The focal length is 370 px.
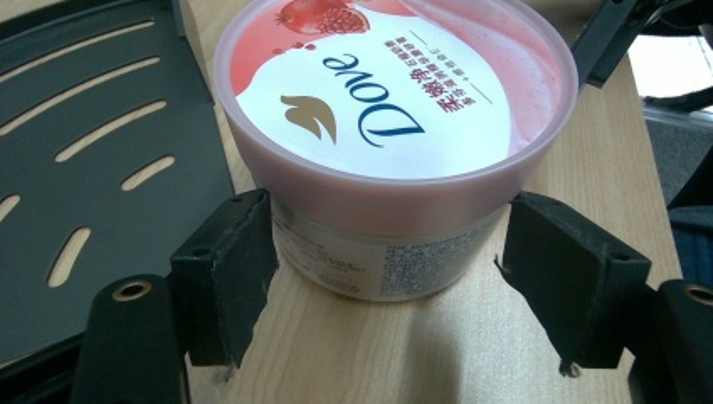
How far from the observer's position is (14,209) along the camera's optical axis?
0.155 m

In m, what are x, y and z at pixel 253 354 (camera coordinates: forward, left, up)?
(0.124, 0.035, -0.052)

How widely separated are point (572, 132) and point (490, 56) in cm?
12.0

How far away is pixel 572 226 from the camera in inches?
2.95

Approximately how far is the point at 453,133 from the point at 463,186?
12 millimetres

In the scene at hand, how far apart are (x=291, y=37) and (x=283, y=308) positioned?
9.1 cm

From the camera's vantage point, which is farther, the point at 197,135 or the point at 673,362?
the point at 197,135

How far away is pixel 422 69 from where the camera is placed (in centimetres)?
8.5

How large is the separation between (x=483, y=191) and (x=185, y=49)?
0.686 feet

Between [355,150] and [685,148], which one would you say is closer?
[355,150]

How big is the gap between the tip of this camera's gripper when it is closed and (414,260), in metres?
0.024

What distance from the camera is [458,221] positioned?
80 millimetres

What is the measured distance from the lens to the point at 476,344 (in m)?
0.126

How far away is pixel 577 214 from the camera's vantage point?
3.18 inches

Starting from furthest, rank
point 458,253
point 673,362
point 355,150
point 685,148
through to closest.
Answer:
1. point 685,148
2. point 458,253
3. point 355,150
4. point 673,362

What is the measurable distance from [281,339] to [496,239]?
3.51 inches

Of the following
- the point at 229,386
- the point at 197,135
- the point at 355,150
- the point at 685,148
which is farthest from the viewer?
the point at 685,148

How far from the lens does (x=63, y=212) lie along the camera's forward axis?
153 millimetres

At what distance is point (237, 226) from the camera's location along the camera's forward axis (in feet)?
0.248

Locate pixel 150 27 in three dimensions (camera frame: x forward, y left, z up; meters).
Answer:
(0.226, 0.129, 0.109)

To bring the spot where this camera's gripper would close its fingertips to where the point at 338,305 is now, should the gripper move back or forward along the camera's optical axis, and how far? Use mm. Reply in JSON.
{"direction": "forward", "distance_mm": 20}

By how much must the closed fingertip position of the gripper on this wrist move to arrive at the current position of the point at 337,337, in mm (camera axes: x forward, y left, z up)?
(14, 16, -40)

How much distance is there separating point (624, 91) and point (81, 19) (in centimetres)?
32.6

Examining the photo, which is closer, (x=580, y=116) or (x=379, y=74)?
(x=379, y=74)

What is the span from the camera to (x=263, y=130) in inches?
2.97

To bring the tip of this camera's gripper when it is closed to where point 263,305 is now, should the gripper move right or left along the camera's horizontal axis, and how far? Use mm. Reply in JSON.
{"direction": "left", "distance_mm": 32}

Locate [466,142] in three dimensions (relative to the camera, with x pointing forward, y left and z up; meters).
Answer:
(0.074, -0.022, 0.012)
